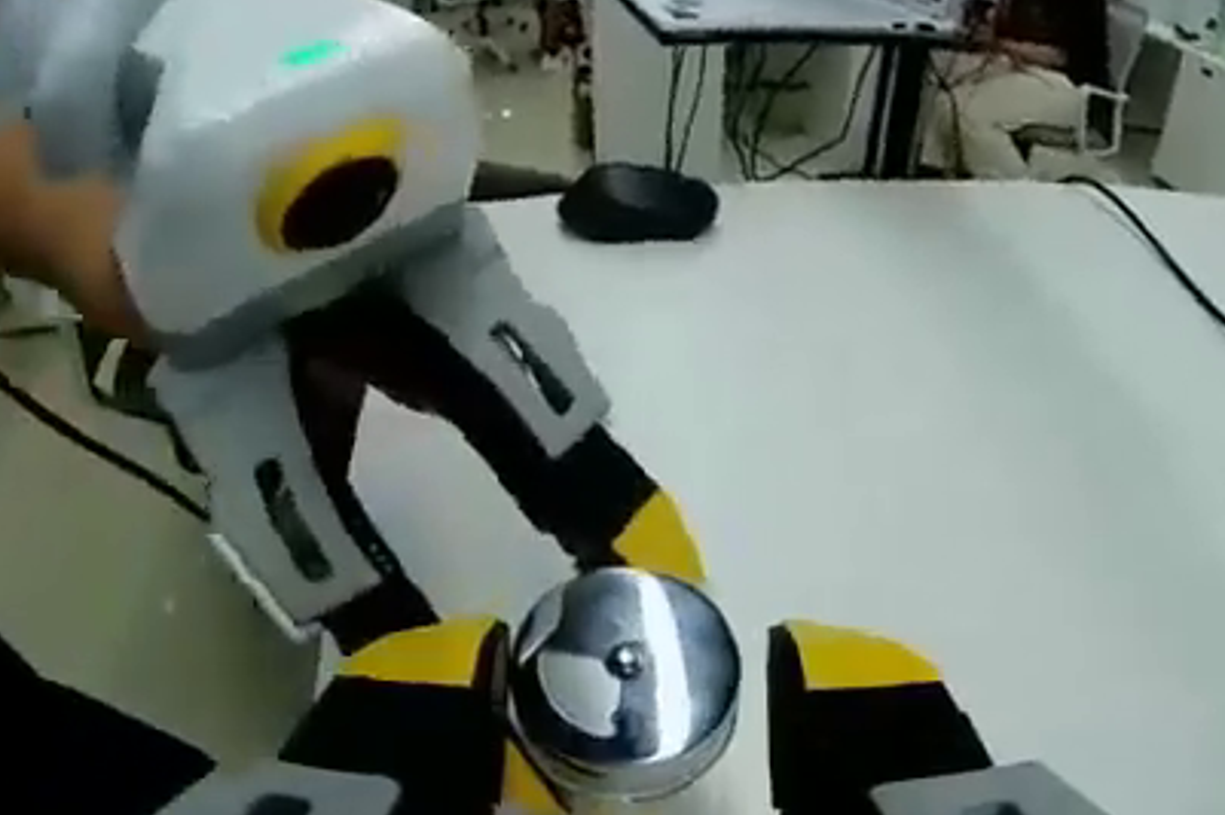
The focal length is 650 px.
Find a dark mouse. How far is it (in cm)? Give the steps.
Location: (615, 202)
Edge pixels: (560, 202), (716, 202)
Apparent size = 716 − 560 = 156 px
True size ≈ 9.9 cm
Depth = focal length × true size / apparent size = 650 × 9.9 / 156 = 41.2 cm
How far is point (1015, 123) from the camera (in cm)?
163.5
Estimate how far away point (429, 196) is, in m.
0.112
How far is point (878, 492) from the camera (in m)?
0.245
